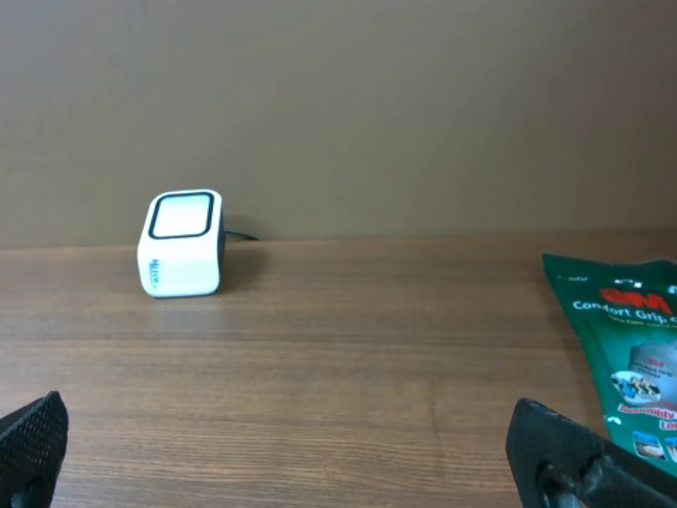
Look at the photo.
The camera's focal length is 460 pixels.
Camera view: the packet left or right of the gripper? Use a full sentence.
Aligning the TCP with the packet requires a shift to the right.
